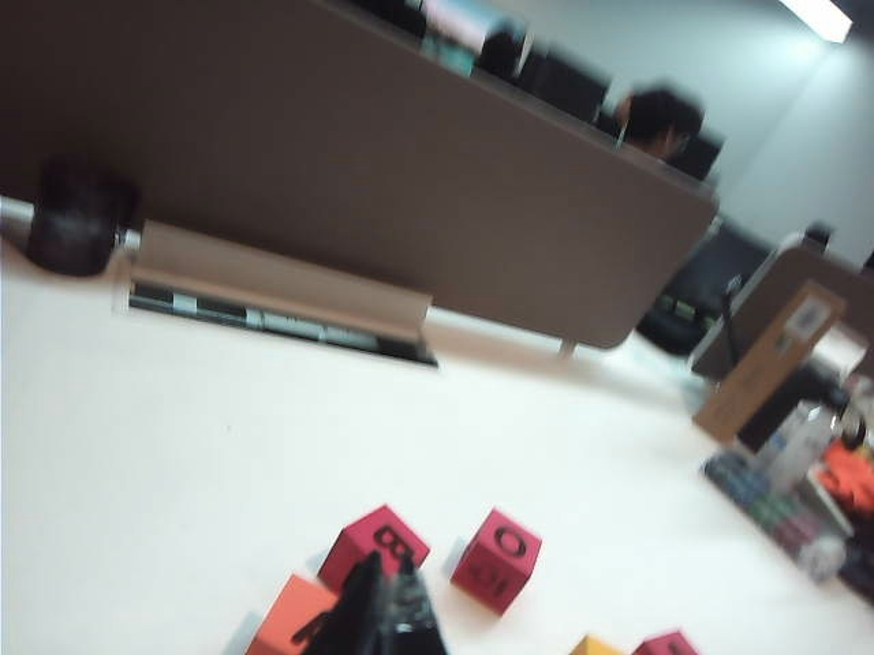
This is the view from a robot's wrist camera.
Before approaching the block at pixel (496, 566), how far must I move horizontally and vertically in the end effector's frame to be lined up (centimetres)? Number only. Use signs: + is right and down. [+4.5, +32.8]
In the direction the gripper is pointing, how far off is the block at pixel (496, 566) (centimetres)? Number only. 27.9
